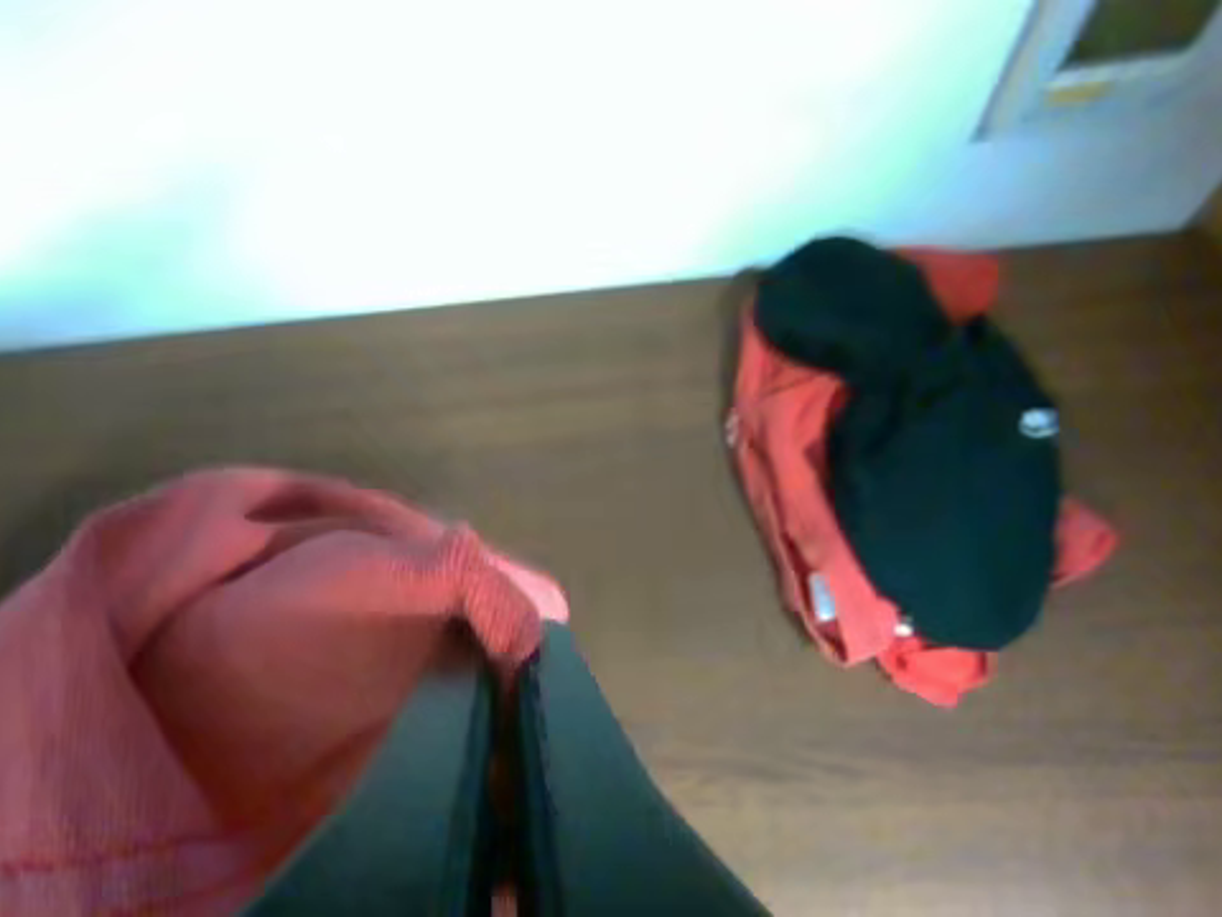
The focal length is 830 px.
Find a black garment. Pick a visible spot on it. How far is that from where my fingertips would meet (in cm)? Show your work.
Where the fingertips would meet: at (500, 760), depth ≈ 9.5 cm
Black garment: at (943, 436), depth ≈ 56.4 cm
Forward = object depth - fingertip depth = 56.4 - 9.5 = 46.9 cm
Right of the fingertips ≈ 30.3 cm
Down from the fingertips ≈ -4.8 cm
Total distance = √(forward² + right² + down²) = √(46.9² + 30.3² + (-4.8)²) = 56.0 cm
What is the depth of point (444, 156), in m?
0.608
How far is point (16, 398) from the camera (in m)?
0.777
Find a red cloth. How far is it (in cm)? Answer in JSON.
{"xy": [790, 396], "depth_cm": 63.0}
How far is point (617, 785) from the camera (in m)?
0.064
